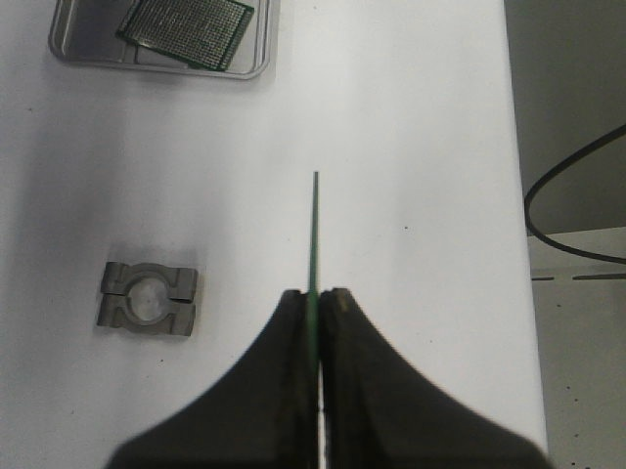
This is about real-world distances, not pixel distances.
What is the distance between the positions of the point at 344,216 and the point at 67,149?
182 millimetres

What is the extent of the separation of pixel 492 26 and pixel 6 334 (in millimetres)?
382

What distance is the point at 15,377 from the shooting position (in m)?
0.270

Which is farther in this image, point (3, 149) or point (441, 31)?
point (441, 31)

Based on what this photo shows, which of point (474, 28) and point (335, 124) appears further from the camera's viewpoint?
point (474, 28)

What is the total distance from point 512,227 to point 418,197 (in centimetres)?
6.5

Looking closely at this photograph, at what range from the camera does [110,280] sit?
0.277 meters

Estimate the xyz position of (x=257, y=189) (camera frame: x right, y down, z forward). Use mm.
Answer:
(-37, -16, 313)

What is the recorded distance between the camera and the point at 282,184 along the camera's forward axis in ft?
1.033

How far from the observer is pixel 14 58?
1.053 feet

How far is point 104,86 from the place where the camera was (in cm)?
32.2

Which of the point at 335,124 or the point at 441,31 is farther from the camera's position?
the point at 441,31

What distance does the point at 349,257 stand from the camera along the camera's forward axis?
0.306 metres

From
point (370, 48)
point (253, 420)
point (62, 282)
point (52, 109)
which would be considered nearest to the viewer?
point (253, 420)

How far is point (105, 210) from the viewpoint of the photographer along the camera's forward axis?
30.0 centimetres

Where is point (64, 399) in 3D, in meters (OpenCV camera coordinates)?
(-0.139, 0.104, 0.269)

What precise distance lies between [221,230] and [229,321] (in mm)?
57

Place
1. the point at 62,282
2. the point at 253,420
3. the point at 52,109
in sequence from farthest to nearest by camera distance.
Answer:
the point at 52,109
the point at 62,282
the point at 253,420

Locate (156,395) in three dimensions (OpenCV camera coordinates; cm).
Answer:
(-9.0, 10.4, 27.4)

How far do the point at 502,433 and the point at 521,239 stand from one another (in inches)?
11.04

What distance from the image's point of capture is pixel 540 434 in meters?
0.286

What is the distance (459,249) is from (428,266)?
0.024 meters

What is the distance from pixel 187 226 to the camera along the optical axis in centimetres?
30.2
